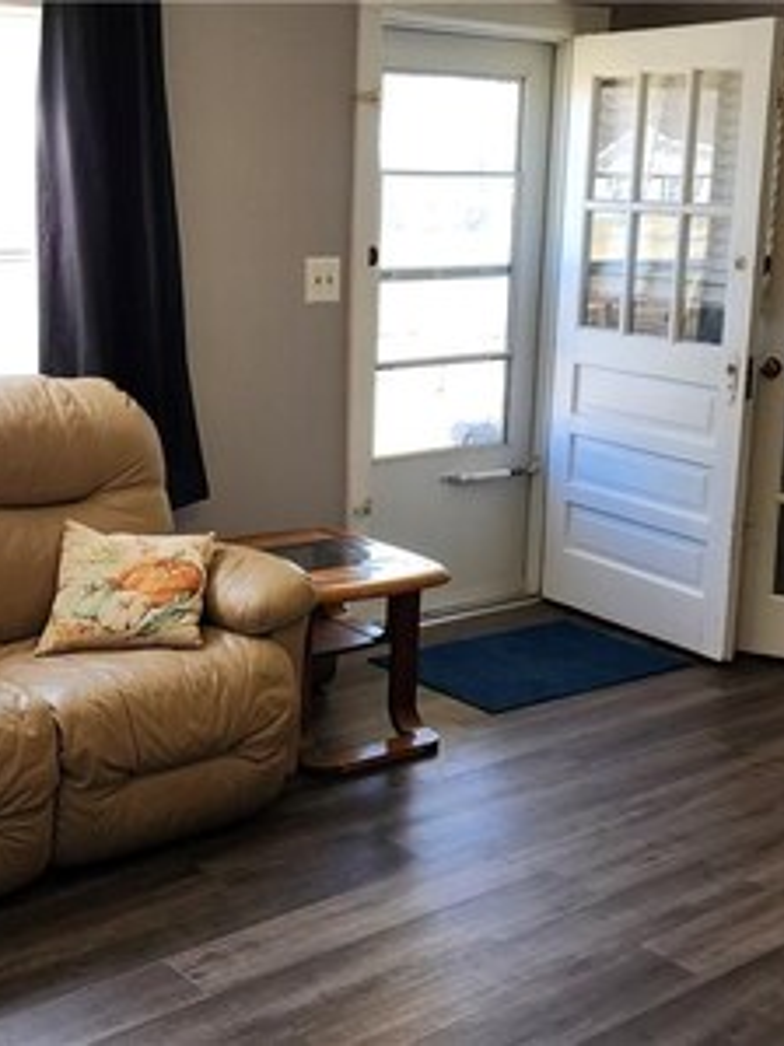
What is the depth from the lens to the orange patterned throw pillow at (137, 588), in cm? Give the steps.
Edge pixels: (36, 652), (213, 536)
True size parallel to the image plane ≈ 46.1 cm
Size in the image = √((213 - 36)² + (652 - 536)²) = 212 px
Focal length ≈ 1500 px
Distance from the camera = focal length · true size / size in the image = 1500 · 46.1 / 212 = 326.2 cm
